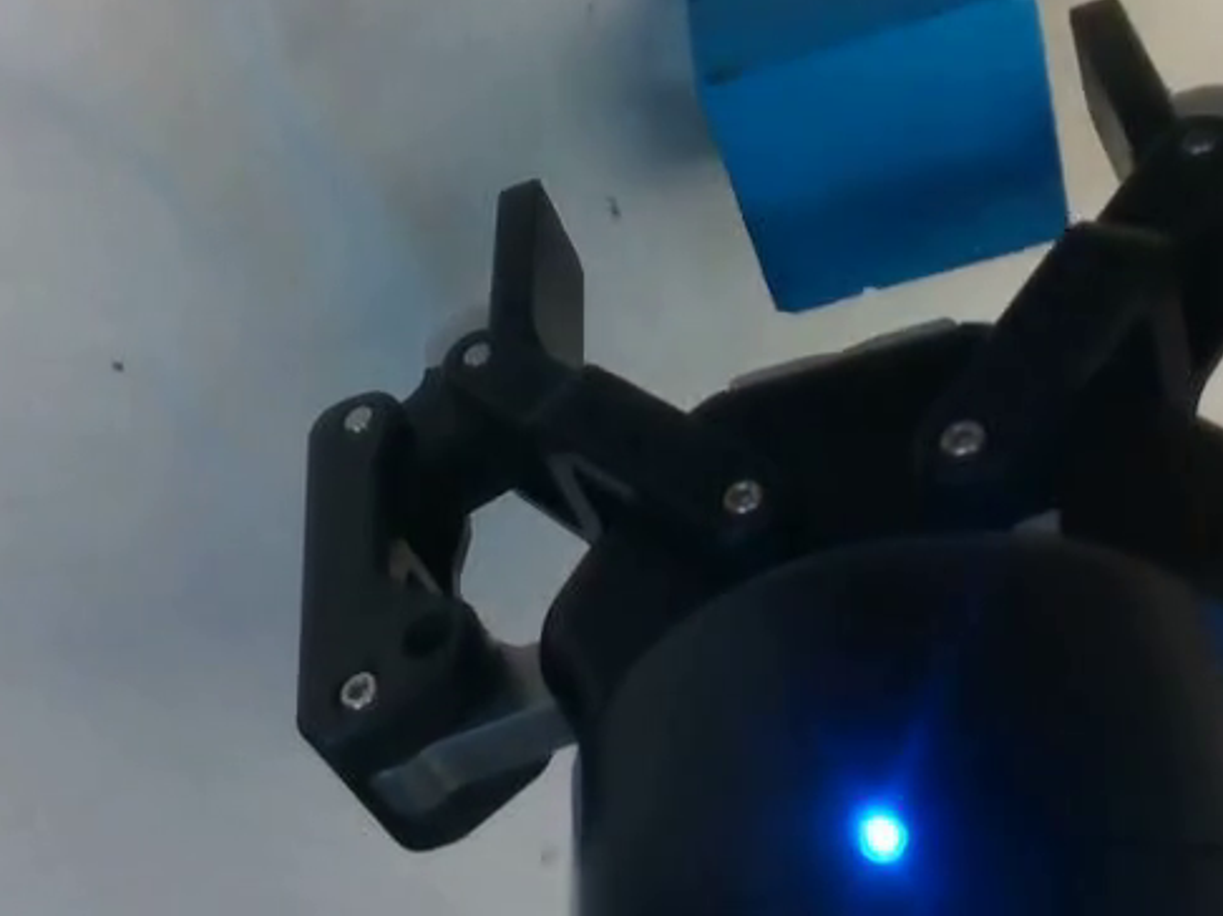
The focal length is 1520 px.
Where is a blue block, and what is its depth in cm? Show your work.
Position in the image: (876, 66)
Endpoints: (709, 127), (1041, 25)
Span in the image = √((1041 - 709)² + (127 - 25)²) = 347 px
Physical span ≈ 4.9 cm
Distance from the camera = focal length · physical span / span in the image = 1520 · 4.9 / 347 = 21.5 cm
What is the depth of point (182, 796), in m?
0.436
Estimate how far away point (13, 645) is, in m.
0.387
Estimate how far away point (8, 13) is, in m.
0.268
